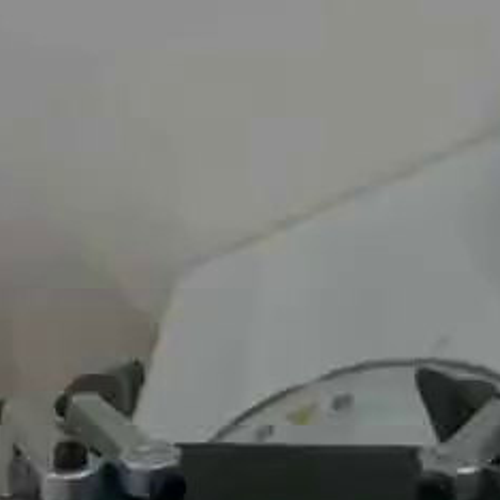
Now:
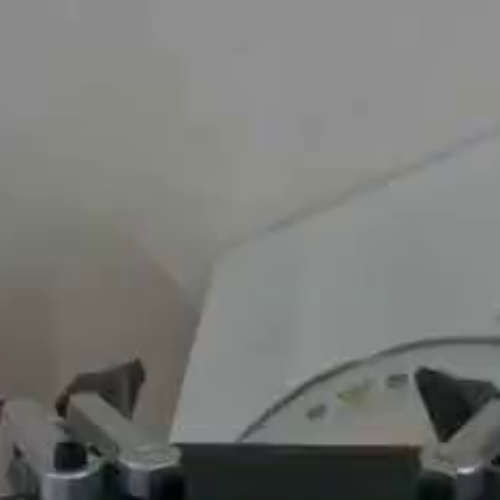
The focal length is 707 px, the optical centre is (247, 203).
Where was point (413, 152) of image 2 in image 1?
[367, 174]
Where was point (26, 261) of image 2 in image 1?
out of view
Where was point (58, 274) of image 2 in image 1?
[18, 295]
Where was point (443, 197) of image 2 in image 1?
[394, 219]
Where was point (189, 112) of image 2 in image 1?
[147, 134]
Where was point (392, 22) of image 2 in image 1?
[345, 48]
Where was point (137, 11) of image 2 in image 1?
[96, 36]
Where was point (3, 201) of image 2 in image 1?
out of view
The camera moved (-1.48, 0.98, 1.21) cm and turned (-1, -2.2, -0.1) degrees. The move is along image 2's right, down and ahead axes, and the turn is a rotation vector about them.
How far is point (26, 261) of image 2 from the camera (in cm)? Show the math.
Match in image 1: out of view, so can't triangulate
Depth ≈ 82.1 cm
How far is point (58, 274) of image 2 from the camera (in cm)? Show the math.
Match in image 1: (18, 295)
Lens distortion: small
Without the rotation = (18, 295) rotated by (1, 2.2, 0.1) degrees = (48, 281)
Parallax in x = 48 - 58 = -10 px
Pixels from centre = 48 - 247 = -199 px
Depth = (focal length * move right - pixels from centre * move ahead) / parallax = (707 * (-1.48) - (-199) * 1.21) / (-10) = (-1046.36 - (-240.79)) / (-10) = -805.57 / (-10) = 80.6 cm
